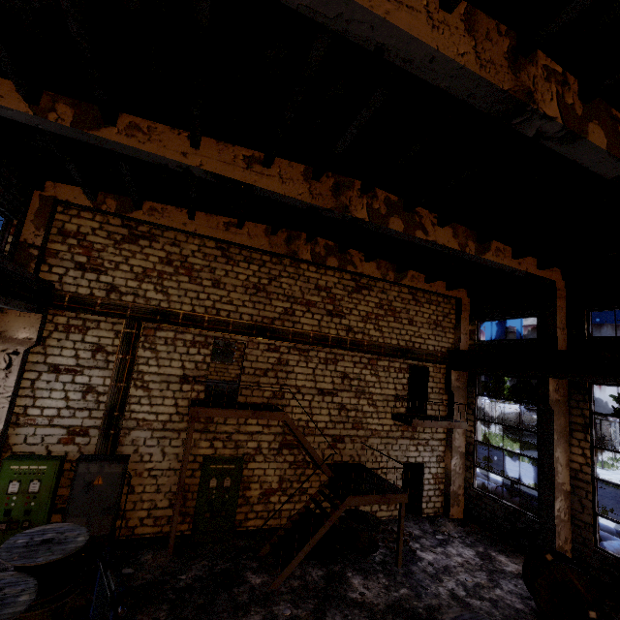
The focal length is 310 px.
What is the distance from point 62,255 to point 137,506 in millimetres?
8364

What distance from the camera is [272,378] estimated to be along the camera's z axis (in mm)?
11977

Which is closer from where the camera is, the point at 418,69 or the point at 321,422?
the point at 418,69

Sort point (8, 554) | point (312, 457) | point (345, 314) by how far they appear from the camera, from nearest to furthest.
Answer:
point (8, 554)
point (312, 457)
point (345, 314)

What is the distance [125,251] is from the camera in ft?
34.8

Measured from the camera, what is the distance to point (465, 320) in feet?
50.9

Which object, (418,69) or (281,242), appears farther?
(281,242)

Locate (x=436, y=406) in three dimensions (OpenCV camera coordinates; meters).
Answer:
(6.00, 4.58, 14.72)

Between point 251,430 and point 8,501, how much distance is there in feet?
22.2

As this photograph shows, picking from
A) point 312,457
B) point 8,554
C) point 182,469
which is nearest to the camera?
point 8,554

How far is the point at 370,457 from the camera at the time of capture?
1312cm

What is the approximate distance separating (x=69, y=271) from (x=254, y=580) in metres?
10.7

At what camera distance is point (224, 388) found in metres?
15.3

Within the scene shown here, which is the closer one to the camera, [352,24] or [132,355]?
[352,24]

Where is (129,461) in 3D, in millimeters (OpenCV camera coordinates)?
(-5796, 4864, 9945)

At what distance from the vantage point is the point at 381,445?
13383 mm

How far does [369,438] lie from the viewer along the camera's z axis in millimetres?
13211

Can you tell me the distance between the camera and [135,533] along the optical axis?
978 cm

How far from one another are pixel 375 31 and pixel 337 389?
1134 cm

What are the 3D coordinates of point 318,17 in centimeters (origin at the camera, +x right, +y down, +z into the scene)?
(10, -357, 379)

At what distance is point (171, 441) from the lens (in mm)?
10461

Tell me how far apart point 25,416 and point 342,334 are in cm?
1083

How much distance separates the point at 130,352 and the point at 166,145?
261 inches
